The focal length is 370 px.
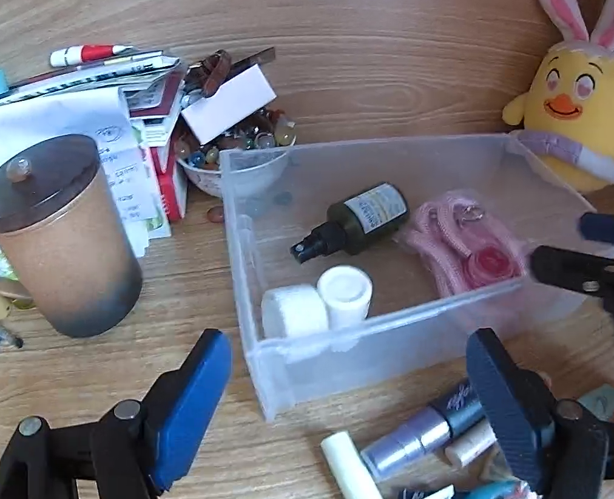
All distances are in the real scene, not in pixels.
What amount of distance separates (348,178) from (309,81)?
13.0 centimetres

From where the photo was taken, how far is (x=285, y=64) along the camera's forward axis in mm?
330

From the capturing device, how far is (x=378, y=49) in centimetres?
33.7

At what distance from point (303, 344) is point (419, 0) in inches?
13.69

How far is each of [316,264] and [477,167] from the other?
0.174 metres

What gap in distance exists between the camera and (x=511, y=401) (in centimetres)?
7.4

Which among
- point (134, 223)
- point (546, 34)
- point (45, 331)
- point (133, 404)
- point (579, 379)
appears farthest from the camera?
point (546, 34)

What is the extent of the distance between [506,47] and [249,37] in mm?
298

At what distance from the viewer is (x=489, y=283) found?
215mm

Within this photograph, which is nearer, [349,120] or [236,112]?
[236,112]

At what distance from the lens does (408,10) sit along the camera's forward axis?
31.1 centimetres

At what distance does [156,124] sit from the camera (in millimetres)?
242

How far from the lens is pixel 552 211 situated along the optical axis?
0.258 metres

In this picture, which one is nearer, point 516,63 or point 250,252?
point 250,252

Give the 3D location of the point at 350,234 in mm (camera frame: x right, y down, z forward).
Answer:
(30, -10, 258)

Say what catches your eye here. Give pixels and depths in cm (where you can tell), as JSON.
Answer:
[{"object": "dark green spray bottle", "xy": [367, 215], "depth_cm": 25.7}, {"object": "white roll", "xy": [289, 312], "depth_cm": 17.9}, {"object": "clear plastic bin", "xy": [252, 233]}, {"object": "silver-purple tube", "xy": [422, 436], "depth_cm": 16.5}, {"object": "bead bowl", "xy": [240, 148]}, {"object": "red disc", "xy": [495, 263], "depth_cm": 22.5}]

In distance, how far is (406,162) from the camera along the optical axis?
0.290 m

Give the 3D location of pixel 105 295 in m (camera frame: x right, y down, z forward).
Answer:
(-0.131, 0.030, 0.214)
